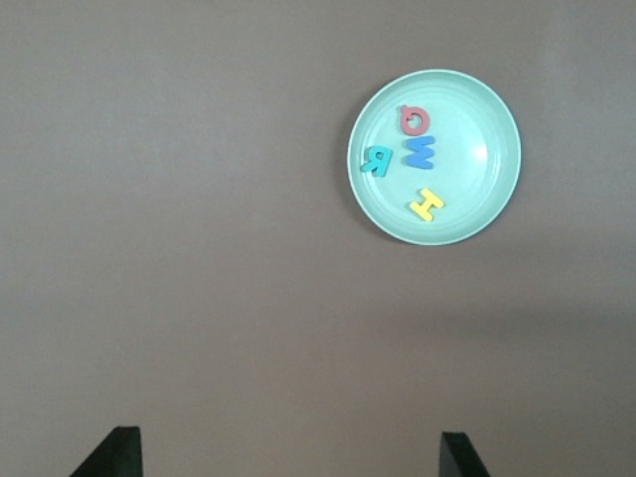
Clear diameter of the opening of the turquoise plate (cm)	18.8
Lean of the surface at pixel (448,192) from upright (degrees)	87
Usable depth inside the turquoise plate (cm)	1.9
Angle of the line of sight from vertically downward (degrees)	7
